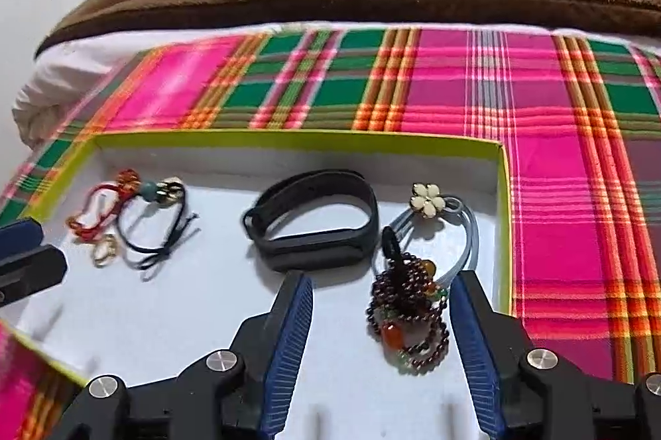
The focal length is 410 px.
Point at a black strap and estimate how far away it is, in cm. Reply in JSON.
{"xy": [334, 248], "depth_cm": 18.0}
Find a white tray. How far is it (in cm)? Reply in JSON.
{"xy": [367, 425], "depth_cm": 13.6}
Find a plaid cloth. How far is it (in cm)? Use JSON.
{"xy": [640, 263], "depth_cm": 16.4}
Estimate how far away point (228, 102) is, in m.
0.299
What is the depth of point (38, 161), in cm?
28.9
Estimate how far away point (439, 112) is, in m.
0.258
